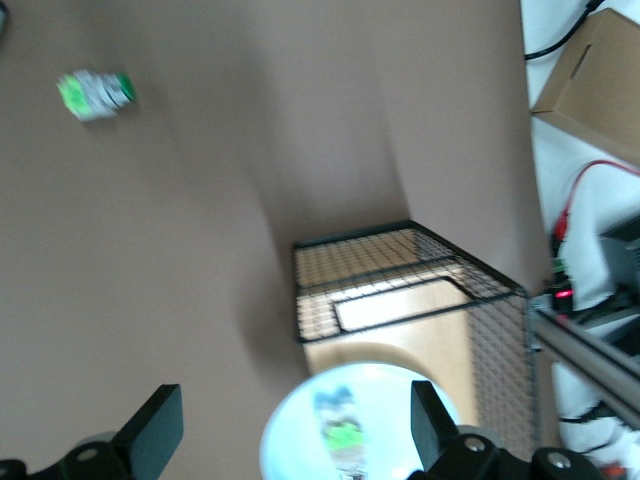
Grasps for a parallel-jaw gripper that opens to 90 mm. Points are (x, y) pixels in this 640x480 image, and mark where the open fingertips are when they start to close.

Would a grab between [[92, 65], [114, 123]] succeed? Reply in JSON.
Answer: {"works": true}

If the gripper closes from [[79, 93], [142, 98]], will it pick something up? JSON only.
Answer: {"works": false, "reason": "finger_hits_object"}

